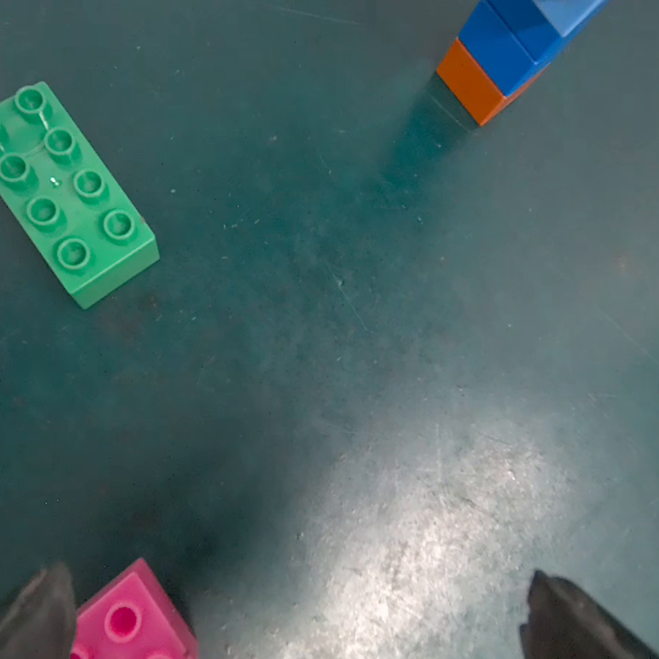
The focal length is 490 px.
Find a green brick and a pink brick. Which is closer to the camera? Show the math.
Green brick: pixel (72, 208), depth ≈ 15.5 cm
Pink brick: pixel (135, 644), depth ≈ 13.2 cm
Compare the depths: 13.2 < 15.5
Closer: pink brick
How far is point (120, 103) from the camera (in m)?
0.181
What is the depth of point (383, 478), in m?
0.172
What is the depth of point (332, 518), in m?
0.166
